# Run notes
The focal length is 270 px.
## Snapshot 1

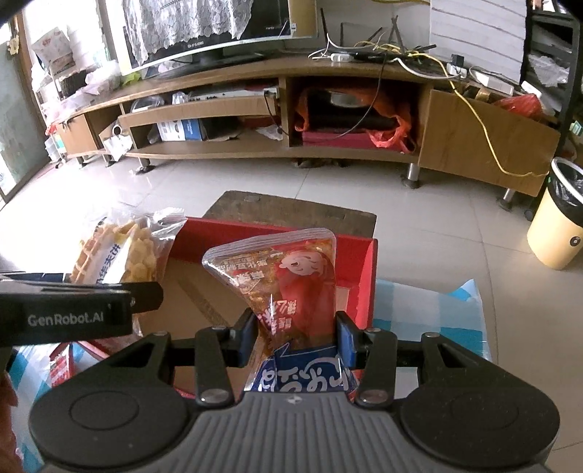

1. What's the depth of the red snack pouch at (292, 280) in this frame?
134 millimeters.
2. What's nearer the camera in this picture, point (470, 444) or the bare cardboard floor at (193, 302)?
Point (470, 444).
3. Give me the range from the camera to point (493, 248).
641 millimeters.
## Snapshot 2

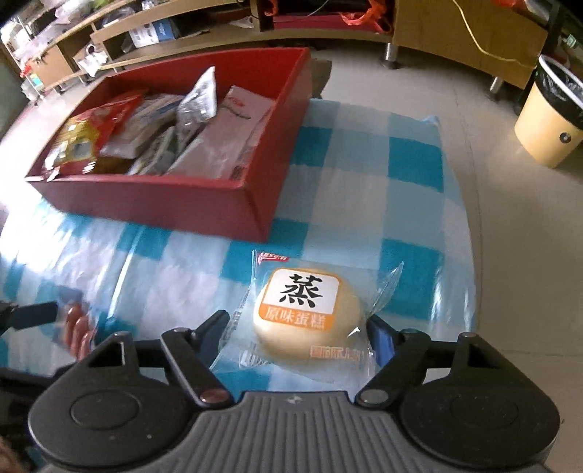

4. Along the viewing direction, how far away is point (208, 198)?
151 millimeters.
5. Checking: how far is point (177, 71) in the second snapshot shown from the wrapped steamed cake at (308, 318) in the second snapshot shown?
307 millimeters.
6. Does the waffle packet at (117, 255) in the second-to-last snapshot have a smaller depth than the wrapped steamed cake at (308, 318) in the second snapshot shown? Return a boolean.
False
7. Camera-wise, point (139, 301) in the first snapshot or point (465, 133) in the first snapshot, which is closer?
Point (139, 301) in the first snapshot.
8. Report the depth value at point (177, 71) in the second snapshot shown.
243 millimeters.
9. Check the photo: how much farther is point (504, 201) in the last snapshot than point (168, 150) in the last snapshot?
288 millimeters.
